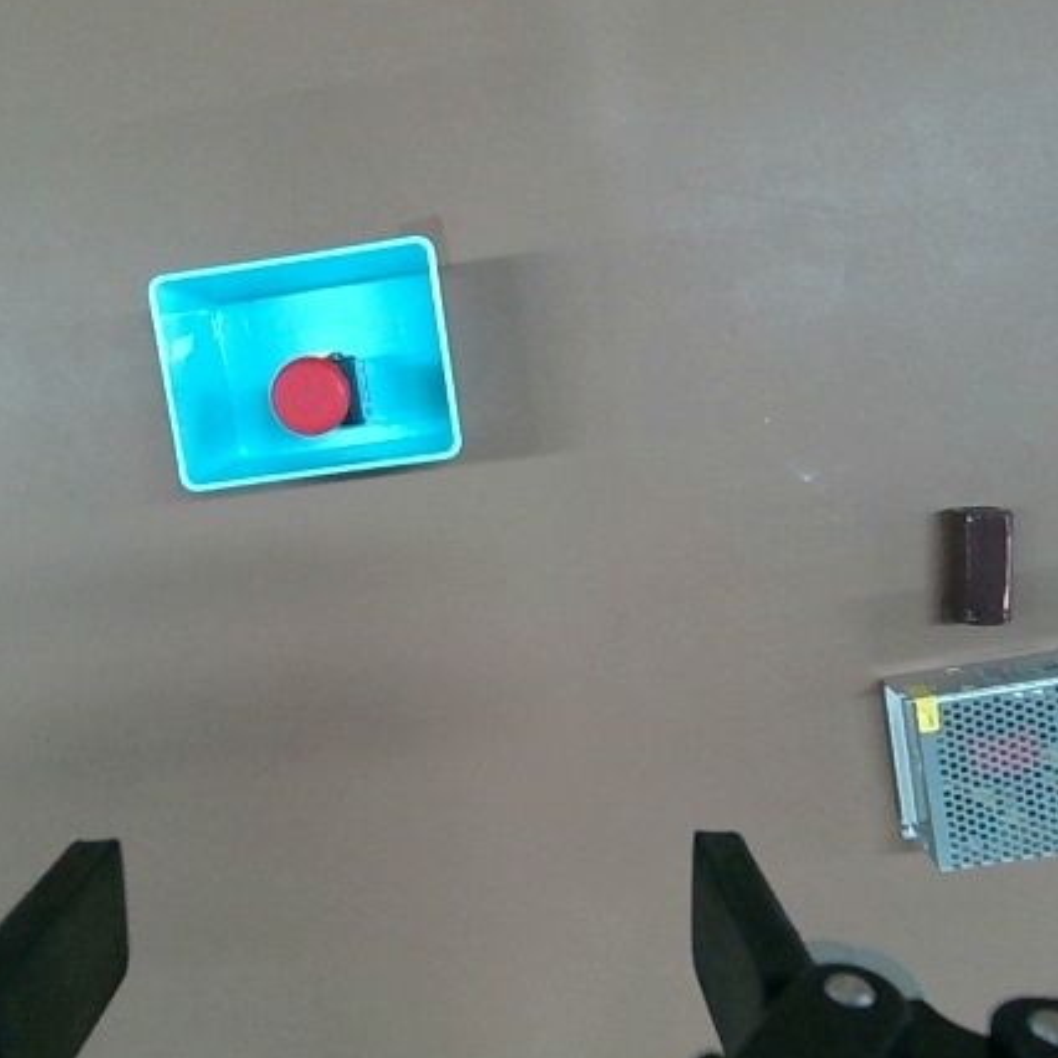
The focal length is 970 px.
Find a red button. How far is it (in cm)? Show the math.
Location: (309, 386)
Endpoints: (284, 424), (339, 369)
Apparent size = √((339 − 284)² + (424 − 369)²) = 78 px
Actual size ≈ 3.8 cm
Distance from the camera = focal length × actual size / apparent size = 970 × 3.8 / 78 = 47.3 cm
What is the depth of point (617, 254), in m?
0.529
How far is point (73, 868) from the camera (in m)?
0.137
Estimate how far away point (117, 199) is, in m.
0.544
